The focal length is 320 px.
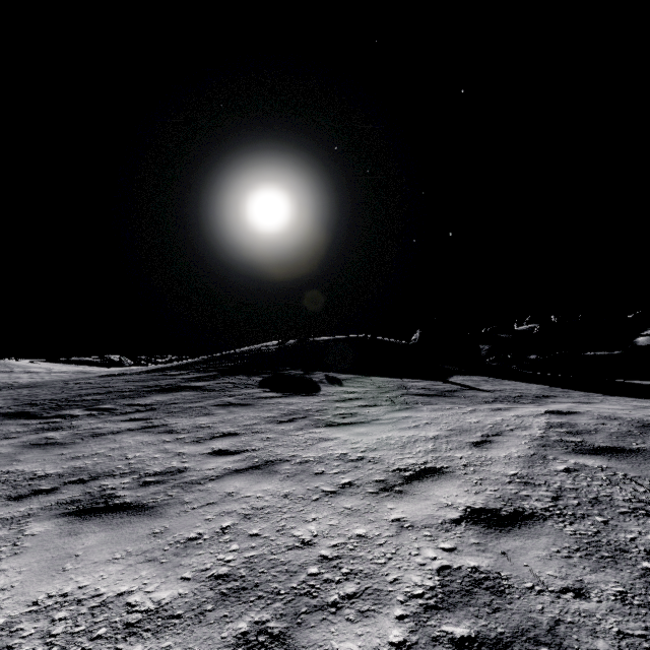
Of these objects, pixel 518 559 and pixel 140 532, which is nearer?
pixel 518 559

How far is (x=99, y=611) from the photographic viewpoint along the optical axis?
2.01 metres

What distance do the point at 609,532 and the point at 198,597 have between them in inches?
114

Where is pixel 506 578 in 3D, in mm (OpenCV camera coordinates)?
(1108, 1549, 1986)

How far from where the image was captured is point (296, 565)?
227 cm

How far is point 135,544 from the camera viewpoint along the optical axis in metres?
2.77

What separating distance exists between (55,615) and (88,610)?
20cm

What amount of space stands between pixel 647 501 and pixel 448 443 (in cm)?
210

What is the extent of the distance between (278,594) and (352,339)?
71.3ft

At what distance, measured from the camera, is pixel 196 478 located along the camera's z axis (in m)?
4.25

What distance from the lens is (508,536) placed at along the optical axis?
238 centimetres

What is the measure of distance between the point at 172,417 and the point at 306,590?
7184 millimetres

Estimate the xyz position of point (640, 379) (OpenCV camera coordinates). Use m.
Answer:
(41.48, 7.15, 42.75)

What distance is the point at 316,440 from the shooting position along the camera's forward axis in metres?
5.58

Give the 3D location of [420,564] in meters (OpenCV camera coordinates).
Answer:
(0.63, 1.58, 2.15)

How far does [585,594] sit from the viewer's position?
1843mm

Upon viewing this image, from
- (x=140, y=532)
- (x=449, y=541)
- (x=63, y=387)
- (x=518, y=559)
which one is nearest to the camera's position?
(x=518, y=559)

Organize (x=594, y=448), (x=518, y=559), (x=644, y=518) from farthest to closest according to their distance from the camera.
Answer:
(x=594, y=448), (x=644, y=518), (x=518, y=559)

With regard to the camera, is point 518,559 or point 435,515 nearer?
point 518,559

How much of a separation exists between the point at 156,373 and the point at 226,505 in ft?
53.7

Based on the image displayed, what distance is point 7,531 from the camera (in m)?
3.24

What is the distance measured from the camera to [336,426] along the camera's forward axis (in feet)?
21.5

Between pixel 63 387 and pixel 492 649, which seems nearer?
pixel 492 649
